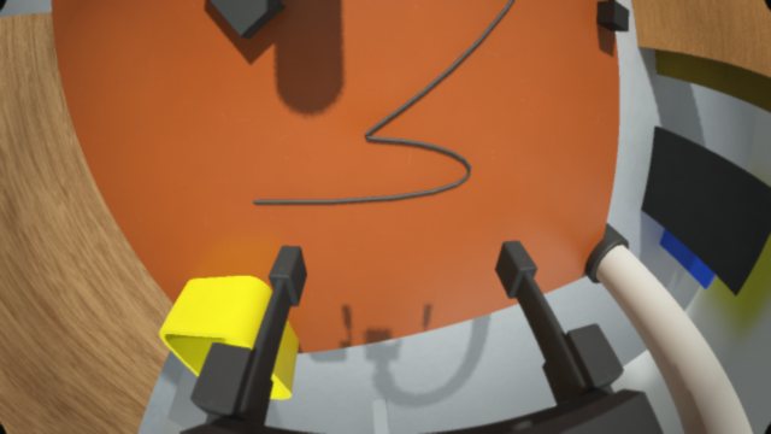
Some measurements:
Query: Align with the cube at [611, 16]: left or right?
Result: Confirmed: right.
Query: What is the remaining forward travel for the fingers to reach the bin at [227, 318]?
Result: 0.065 metres or so.
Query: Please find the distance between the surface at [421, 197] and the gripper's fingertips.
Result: The gap is 0.155 metres.
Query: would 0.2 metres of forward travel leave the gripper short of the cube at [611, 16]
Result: no
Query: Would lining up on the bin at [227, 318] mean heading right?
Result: no
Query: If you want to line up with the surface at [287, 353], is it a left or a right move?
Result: Easy: left.
